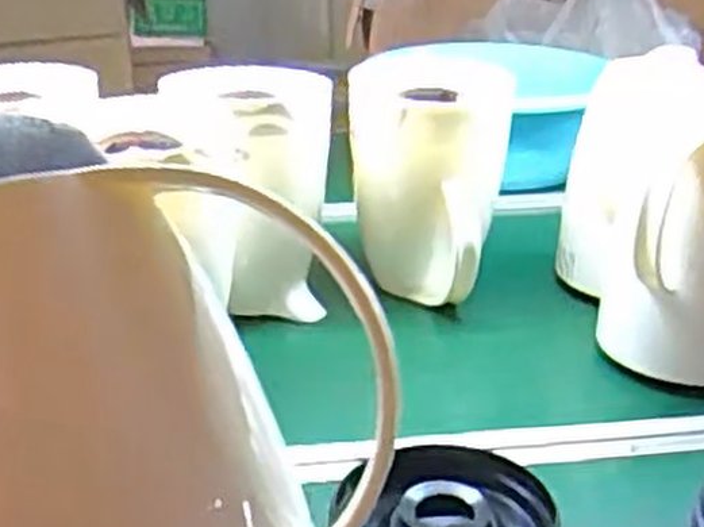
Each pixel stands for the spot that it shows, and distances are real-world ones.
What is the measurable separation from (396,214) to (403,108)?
0.111 meters

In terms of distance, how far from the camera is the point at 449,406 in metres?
0.941

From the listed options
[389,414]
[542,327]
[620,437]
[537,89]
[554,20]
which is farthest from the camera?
[554,20]

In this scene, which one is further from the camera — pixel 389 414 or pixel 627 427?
pixel 627 427

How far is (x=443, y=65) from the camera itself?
3.566 ft

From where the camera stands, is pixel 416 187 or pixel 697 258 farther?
pixel 416 187

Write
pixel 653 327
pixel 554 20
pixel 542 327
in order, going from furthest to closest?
pixel 554 20, pixel 542 327, pixel 653 327

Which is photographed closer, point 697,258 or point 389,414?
point 389,414

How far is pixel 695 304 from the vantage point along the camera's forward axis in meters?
0.925

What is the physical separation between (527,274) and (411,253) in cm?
18.0

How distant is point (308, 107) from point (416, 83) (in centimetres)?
11.3

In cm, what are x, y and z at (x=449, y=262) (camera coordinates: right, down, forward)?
(9.9, -0.1, 105.6)

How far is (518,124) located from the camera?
131.8cm

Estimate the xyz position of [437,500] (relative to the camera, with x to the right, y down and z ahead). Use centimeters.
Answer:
(6.1, 16.9, 74.2)

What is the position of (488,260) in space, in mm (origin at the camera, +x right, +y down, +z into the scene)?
(162, -4, 1234)

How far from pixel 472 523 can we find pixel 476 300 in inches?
16.16

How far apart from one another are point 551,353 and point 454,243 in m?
0.144

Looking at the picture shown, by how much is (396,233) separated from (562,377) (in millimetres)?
219

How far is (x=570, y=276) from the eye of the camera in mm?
1110

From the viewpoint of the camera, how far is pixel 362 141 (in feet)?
3.297

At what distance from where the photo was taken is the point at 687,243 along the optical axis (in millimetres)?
887

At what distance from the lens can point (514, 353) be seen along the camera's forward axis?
101.7 cm

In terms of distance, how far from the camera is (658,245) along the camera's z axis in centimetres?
87.5
